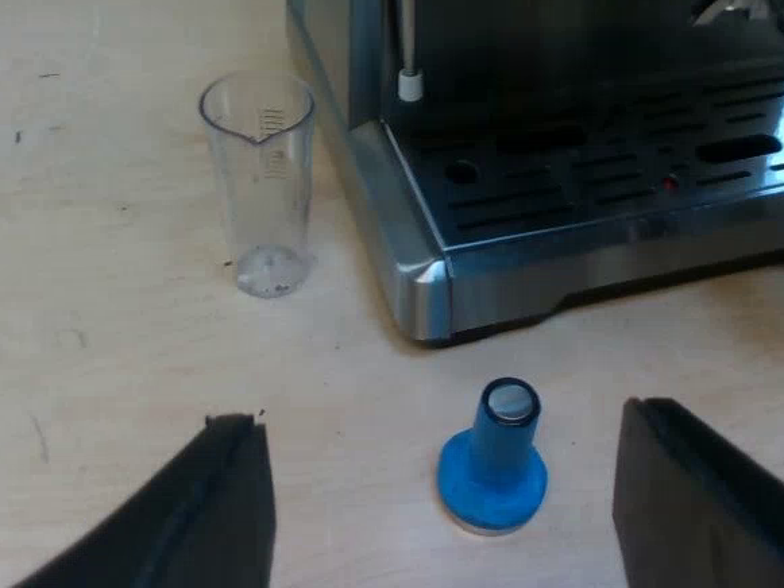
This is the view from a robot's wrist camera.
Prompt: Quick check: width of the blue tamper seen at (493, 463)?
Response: 4.6 cm

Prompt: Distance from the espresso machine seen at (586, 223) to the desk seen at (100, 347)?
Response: 25.8 cm

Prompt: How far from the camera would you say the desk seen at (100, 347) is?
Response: 42.1 cm

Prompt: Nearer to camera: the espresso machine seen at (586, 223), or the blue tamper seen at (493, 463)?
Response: the blue tamper

